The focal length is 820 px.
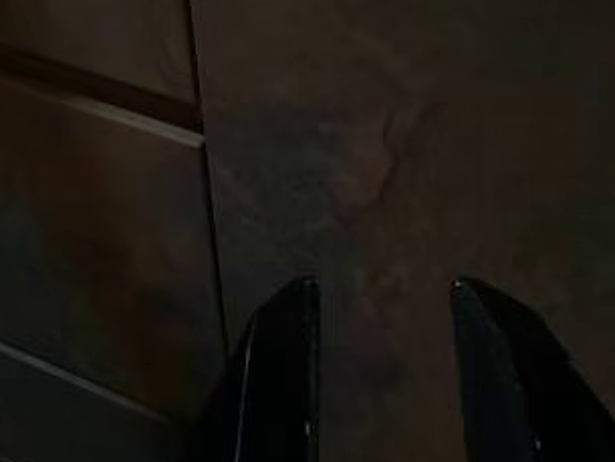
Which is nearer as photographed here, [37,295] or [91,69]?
[91,69]

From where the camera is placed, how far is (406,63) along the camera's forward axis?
0.220m

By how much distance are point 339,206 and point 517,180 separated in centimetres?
6.6

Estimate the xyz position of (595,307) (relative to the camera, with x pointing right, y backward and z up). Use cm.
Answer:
(9.2, -25.7, -2.4)

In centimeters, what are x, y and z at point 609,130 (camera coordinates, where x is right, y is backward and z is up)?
(7.9, -20.8, 2.6)

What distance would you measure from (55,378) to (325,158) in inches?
12.54

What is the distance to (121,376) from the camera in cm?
46.0

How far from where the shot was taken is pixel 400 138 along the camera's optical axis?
0.793 feet

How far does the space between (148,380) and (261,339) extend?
0.374 metres

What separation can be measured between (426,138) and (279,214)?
0.247 feet

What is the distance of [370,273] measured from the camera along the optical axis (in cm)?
29.5

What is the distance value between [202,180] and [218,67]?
59 millimetres

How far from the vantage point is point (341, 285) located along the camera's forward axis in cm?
30.7

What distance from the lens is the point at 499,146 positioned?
228mm

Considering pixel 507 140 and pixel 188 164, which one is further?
pixel 188 164

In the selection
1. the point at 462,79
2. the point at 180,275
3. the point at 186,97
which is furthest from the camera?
the point at 180,275

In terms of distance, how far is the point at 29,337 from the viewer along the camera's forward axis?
0.480 m

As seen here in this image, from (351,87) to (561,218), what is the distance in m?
0.073

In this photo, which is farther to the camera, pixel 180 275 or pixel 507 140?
pixel 180 275

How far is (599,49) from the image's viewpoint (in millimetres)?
193

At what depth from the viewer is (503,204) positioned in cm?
24.3

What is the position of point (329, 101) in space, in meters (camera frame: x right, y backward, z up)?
(0.007, -0.243, 0.039)

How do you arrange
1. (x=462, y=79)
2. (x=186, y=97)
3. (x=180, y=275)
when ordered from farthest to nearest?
(x=180, y=275)
(x=186, y=97)
(x=462, y=79)
